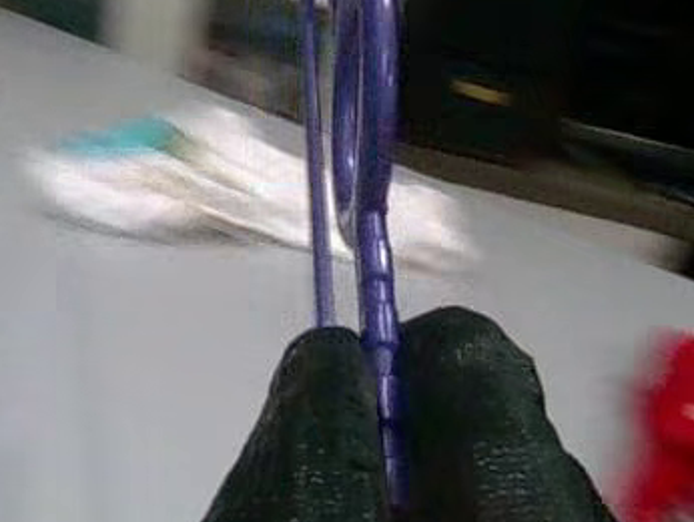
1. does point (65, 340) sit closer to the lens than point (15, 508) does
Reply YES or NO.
NO.
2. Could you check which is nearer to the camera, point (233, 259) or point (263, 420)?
Point (263, 420).
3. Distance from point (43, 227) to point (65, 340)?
Roughly 16 cm.
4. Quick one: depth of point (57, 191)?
Roughly 55 cm.
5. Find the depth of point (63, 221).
Roughly 55 cm.
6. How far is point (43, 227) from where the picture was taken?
Roughly 53 cm.
